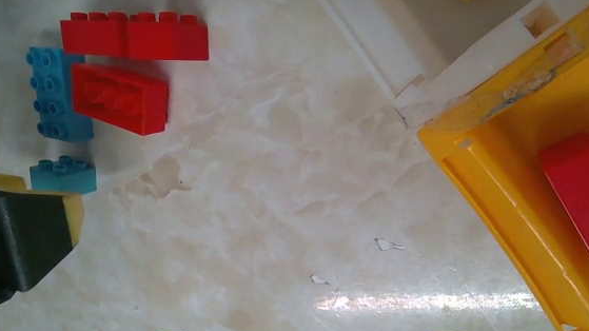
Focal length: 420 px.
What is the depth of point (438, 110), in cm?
14.8
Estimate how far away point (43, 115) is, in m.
0.299
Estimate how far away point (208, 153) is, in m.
0.268
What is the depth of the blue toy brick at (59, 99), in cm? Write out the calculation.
Physical size ≈ 6.2 cm
Endpoints: (53, 49), (65, 140)
Apparent size = √((65 - 53)² + (140 - 49)²) = 92 px
Depth = focal length · physical size / apparent size = 420 · 6.2 / 92 = 28.3 cm
